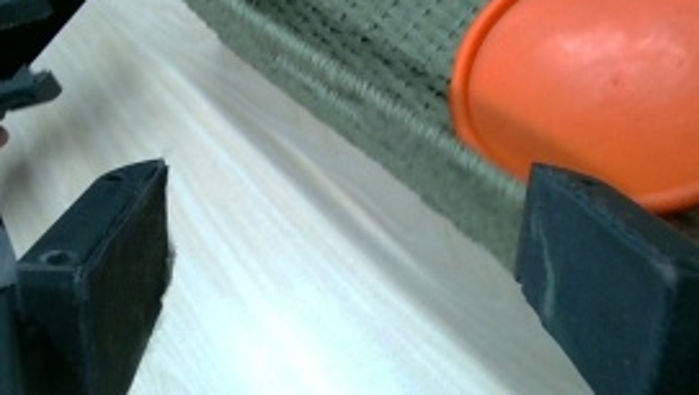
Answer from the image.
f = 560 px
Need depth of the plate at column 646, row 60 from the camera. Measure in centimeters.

Looks like 26.6 cm.

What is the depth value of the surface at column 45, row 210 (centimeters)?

Estimated at 45.4 cm.

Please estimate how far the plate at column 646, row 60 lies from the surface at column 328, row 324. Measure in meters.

0.198 m or so.

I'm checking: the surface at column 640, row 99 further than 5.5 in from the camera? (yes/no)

yes

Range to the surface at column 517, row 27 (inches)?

I'd estimate 11.7 in.

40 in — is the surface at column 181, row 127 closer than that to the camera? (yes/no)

yes

